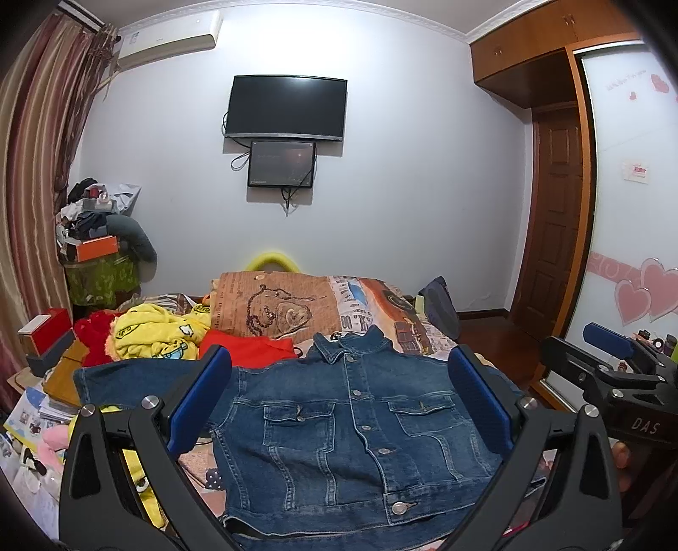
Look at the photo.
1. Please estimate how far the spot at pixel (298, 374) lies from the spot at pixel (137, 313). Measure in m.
It's about 0.485 m.
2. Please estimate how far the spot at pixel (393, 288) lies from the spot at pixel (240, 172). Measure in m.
It's about 1.148 m.
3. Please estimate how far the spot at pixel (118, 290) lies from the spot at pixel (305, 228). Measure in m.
It's about 1.295 m.
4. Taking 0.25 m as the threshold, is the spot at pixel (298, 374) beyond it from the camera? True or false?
true
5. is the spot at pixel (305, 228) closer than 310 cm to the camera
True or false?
true
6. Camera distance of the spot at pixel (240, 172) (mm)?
Roughly 1454 mm.
